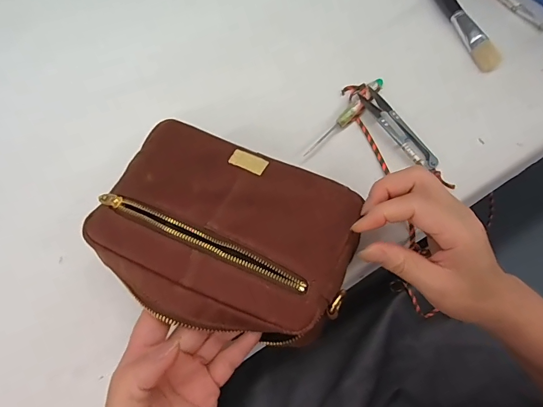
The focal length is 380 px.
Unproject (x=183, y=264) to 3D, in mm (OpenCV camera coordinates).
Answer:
(-57, 39, 249)

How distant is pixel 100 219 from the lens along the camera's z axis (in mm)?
277

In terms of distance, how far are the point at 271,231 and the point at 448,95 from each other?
278 mm

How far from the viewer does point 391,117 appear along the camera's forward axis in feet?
1.16

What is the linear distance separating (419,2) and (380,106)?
0.17 metres

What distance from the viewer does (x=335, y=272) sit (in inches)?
9.92

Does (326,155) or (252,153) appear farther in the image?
(326,155)

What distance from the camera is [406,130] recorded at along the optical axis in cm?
34.8

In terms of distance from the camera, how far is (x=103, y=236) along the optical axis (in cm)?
27.0

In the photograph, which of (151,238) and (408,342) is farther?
(408,342)

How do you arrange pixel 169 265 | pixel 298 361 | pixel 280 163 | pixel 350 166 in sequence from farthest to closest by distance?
pixel 298 361, pixel 350 166, pixel 280 163, pixel 169 265

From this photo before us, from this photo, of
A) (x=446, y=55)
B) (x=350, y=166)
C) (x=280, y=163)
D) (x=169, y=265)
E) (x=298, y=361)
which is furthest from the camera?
(x=298, y=361)

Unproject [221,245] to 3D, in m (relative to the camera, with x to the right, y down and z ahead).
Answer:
(-0.032, 0.027, 0.249)

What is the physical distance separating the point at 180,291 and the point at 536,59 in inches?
16.49

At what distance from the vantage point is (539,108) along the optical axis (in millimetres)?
355

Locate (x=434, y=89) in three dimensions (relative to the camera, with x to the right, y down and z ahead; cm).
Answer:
(18.4, -12.9, 40.9)

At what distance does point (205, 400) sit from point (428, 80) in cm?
38.5

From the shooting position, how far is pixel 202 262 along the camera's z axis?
0.25 meters

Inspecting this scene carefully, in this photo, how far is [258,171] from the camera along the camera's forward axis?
27.5 cm

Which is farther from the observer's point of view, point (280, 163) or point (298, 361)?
point (298, 361)

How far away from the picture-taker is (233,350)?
0.26 meters

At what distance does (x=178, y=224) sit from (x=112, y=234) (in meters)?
0.05

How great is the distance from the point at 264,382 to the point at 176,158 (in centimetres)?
34.0
